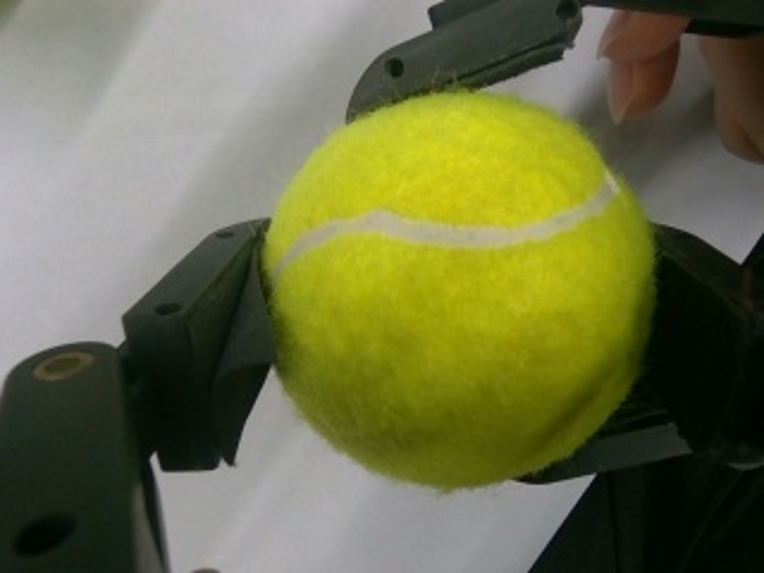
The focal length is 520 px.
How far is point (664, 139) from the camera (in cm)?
18.0
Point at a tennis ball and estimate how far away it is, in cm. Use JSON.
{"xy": [457, 249], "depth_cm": 5.9}
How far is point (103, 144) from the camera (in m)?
0.149
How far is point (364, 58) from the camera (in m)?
0.157
